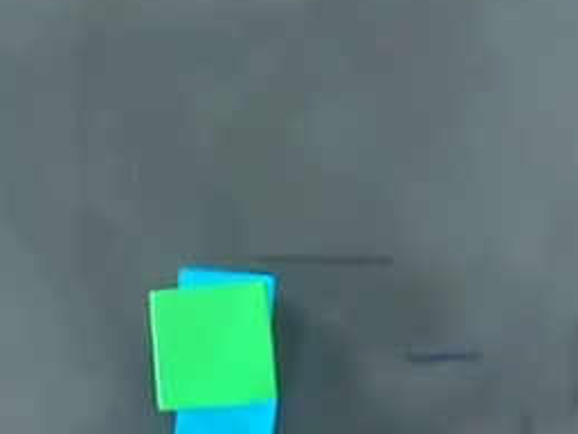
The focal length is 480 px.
[request] I'd like to know the distance between the surface at 338,255 and the green cube seen at 214,349.
[reply] The distance is about 8.4 centimeters.
[request] Is the surface at 482,268 nearer to the point the photo was taken from than the green cube seen at 214,349?
[reply] nope
[request] Can you tell how far the surface at 459,102 is from the camera?
[reply] Looks like 21.7 centimeters.
[request] From the camera's viewpoint, is the surface at 527,360 closer in than the surface at 39,387?
[reply] nope
[request] Please estimate how far the surface at 459,102 lies from the surface at 538,374.
[reply] 12.5 centimeters
[request] From the viewpoint of this shot, is the surface at 365,46 under 8.9 centimeters away?
[reply] nope
[request] Need depth of the surface at 538,374 from the camera.
[reply] 18.1 centimeters from the camera.
